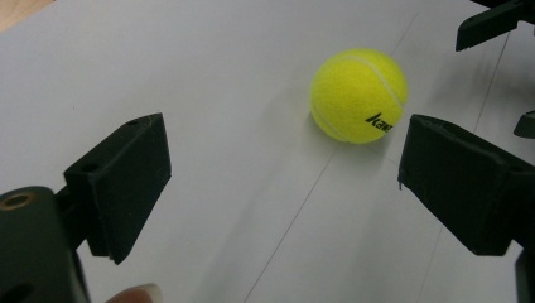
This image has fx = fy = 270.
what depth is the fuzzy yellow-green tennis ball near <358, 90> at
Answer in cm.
About 16.6 centimeters from the camera.

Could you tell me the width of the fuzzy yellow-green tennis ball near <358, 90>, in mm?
Probably around 61 millimeters.

